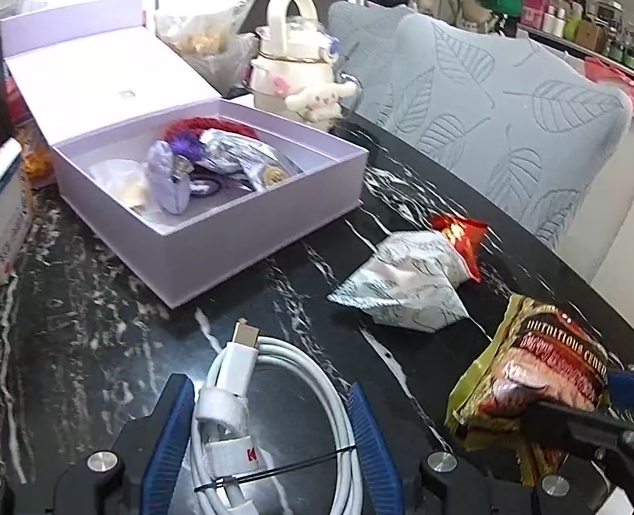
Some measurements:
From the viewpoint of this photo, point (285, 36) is 38.5 cm away.
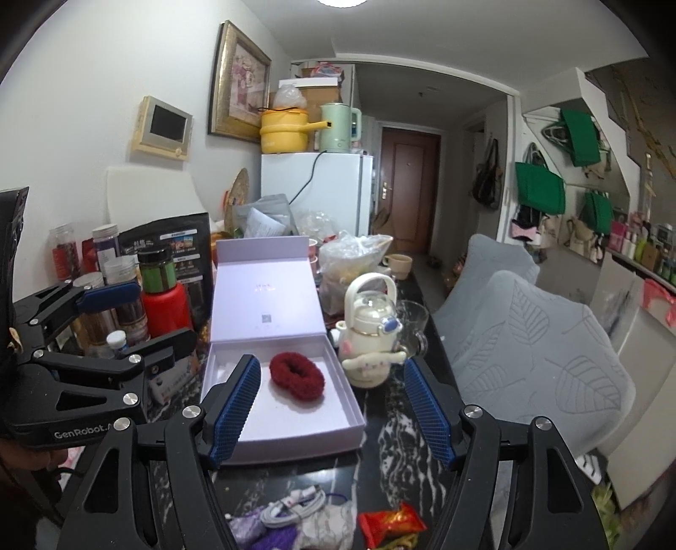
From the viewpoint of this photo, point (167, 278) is 39.7 cm away.
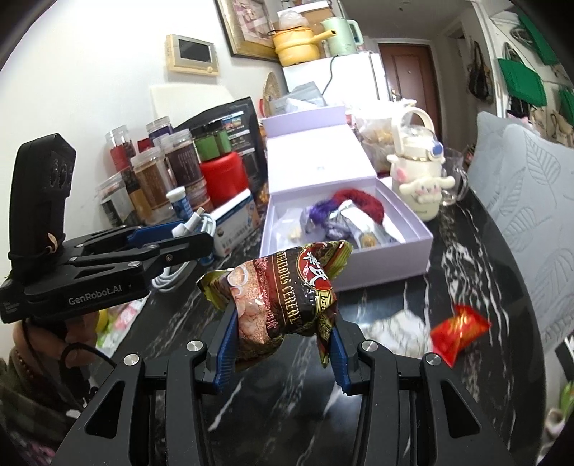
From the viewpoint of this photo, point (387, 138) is 48.6 cm away.
